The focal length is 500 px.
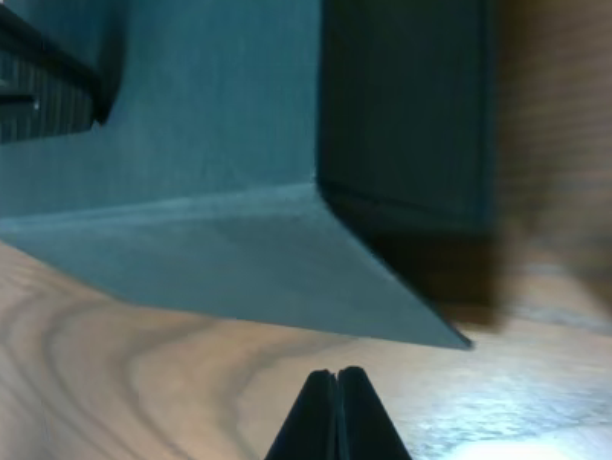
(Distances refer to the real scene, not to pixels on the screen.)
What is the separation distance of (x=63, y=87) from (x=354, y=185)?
3.60 inches

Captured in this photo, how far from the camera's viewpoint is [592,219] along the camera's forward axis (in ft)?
0.419

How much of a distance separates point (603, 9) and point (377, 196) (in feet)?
0.295

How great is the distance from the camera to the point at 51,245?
0.627 feet

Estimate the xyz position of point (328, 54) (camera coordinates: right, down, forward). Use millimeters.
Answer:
(4, -33, 92)

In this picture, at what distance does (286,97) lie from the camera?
95 millimetres

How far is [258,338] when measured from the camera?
213mm

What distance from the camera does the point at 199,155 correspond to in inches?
4.46

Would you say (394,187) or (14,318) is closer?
(394,187)

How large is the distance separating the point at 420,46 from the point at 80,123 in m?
0.099

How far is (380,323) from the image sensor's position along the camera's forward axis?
0.152 metres

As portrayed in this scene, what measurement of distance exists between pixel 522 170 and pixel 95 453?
11.32 inches

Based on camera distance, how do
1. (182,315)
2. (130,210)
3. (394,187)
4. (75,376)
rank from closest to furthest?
(394,187), (130,210), (182,315), (75,376)

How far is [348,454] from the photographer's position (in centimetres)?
6.4

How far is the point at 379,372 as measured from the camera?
169 millimetres

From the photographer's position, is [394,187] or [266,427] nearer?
[394,187]

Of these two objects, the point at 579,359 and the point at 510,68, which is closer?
the point at 579,359

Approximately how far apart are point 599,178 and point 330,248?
0.078 m

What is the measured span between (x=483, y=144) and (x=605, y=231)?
1.64 inches

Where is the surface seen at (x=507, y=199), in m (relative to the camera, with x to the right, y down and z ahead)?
(0.060, -0.009, 0.144)

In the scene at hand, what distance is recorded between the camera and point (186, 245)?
13.8 centimetres

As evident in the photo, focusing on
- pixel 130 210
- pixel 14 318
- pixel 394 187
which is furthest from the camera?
pixel 14 318

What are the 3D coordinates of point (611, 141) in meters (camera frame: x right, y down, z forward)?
(0.081, -0.023, 0.127)
